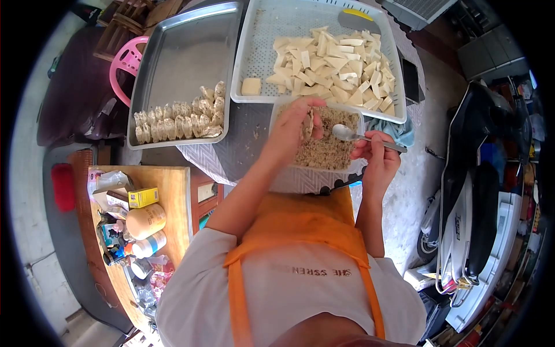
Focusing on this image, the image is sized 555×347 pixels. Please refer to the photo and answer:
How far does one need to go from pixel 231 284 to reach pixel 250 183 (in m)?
0.163

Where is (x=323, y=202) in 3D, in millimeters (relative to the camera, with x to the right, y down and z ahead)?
(108, 49, 438)

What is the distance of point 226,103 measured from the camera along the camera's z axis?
37.0 centimetres

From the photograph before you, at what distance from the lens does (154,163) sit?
112.1cm

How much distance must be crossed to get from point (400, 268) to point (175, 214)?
1.755 metres

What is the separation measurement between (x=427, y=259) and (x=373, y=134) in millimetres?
1300

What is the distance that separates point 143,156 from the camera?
1104 millimetres

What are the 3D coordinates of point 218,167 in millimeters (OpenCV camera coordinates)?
(-159, -38, 432)

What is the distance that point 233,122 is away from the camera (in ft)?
1.374

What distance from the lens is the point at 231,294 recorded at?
0.534 ft

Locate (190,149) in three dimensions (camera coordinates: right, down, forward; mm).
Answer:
(-239, -88, 421)

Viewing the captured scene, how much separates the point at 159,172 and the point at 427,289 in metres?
2.030

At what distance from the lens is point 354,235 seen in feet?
0.915

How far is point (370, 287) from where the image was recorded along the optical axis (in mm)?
186

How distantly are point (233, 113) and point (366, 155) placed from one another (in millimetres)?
327

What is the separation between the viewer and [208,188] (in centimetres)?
88.9

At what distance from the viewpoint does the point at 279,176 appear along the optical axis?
44.0 cm

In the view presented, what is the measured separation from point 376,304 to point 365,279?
0.148 feet
